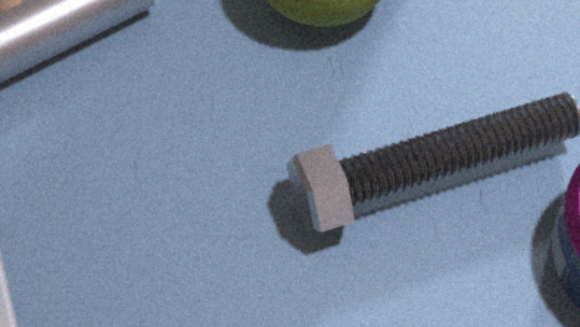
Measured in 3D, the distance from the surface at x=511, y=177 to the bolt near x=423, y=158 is 4.6 cm.
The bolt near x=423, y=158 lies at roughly 41.6 cm from the camera.
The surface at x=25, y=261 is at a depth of 41.9 cm.
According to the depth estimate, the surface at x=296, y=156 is 40.8 cm from the camera.
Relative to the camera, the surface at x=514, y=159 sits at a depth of 44.3 cm.
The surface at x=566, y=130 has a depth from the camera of 43.0 cm.
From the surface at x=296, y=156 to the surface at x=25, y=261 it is 11.1 cm.
